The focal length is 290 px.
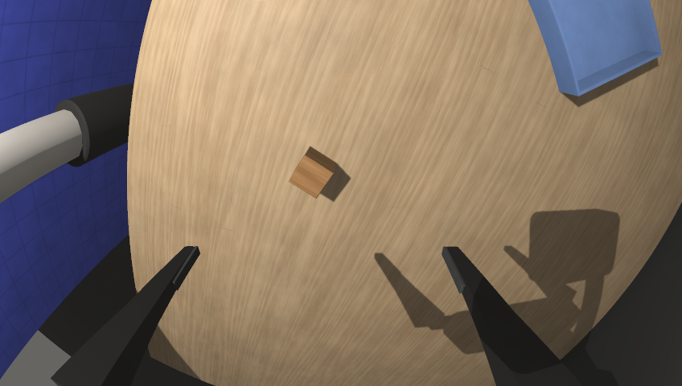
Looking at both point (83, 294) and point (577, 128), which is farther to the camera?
point (83, 294)

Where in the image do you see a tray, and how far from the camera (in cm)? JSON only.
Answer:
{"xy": [596, 39], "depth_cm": 19.4}

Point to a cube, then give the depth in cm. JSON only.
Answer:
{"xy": [313, 172], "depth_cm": 24.9}

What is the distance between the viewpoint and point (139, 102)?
0.838 feet

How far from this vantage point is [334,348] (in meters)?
0.396

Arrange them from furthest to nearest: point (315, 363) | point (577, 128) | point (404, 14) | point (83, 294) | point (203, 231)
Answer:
point (83, 294), point (315, 363), point (203, 231), point (577, 128), point (404, 14)

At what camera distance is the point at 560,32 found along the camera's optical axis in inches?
6.95

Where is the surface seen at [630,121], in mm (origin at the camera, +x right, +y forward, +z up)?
(351, 226, 86)

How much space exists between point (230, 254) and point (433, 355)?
1.106 feet

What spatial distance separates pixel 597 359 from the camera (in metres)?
0.336

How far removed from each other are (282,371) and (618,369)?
60.5cm

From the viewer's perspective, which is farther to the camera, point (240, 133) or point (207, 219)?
point (207, 219)

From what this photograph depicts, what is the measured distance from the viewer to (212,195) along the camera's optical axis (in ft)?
0.975

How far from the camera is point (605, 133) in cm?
23.7

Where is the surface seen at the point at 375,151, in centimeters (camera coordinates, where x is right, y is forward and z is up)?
(3.1, 26.8, 3.8)

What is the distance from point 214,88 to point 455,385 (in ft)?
1.979

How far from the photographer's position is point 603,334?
349 mm

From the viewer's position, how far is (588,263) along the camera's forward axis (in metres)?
0.313

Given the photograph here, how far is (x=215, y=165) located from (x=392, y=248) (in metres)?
0.206
